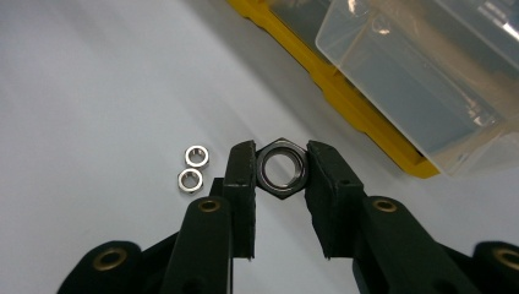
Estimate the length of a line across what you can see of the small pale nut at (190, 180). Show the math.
Physical size ≈ 2.1 cm
Edges: (178, 180), (202, 180)
Apparent size = 202 - 178 = 24 px
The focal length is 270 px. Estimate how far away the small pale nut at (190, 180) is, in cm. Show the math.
Distance = focal length * physical size / apparent size = 270 * 2.1 / 24 = 23.6 cm
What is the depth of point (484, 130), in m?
0.19
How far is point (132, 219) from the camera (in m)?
0.21
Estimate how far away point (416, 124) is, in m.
0.22
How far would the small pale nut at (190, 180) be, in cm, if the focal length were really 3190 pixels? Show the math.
Distance = focal length * physical size / apparent size = 3190 * 2.1 / 24 = 279.1 cm
